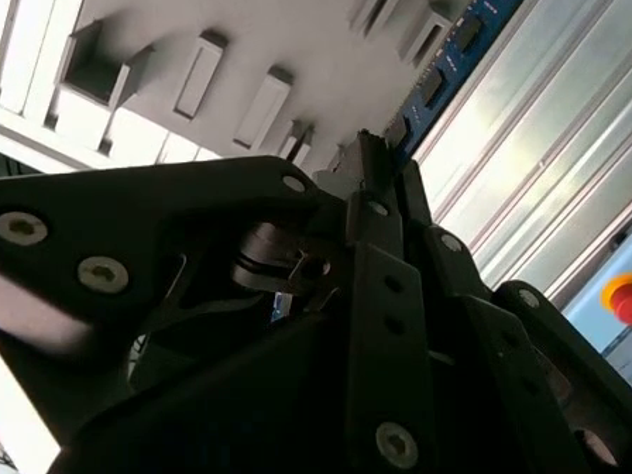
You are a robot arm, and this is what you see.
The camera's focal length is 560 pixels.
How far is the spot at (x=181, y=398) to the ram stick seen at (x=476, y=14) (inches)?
4.8 inches
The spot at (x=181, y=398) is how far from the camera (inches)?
2.7 inches
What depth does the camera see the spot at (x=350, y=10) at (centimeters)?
33.3 centimeters
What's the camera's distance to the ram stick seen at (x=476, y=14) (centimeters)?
14.1 centimeters
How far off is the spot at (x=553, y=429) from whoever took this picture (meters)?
0.080 meters
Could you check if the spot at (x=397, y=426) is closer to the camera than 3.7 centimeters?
No
